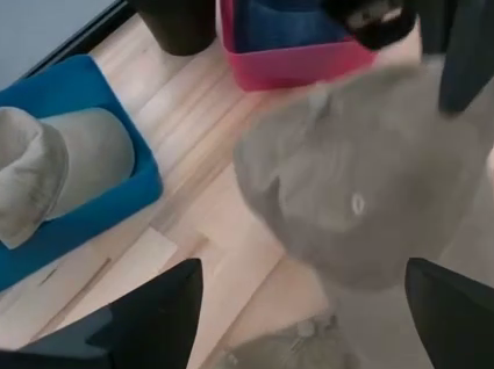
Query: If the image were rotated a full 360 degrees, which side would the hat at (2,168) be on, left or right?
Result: left
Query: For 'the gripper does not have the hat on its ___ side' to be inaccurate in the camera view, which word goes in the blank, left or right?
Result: left
